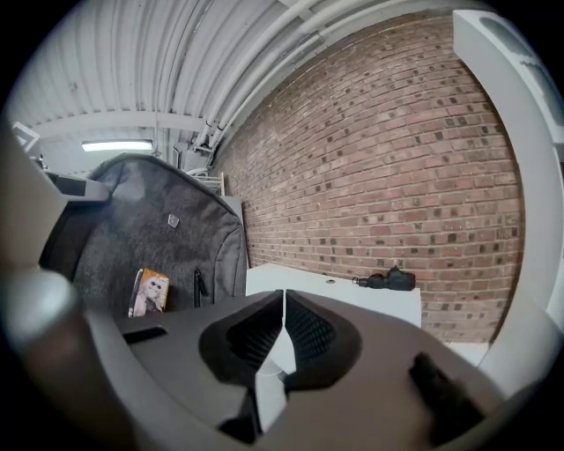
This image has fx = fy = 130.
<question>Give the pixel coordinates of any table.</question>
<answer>(344, 295)</answer>
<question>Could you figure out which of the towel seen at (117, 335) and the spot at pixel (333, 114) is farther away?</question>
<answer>Towel not found</answer>
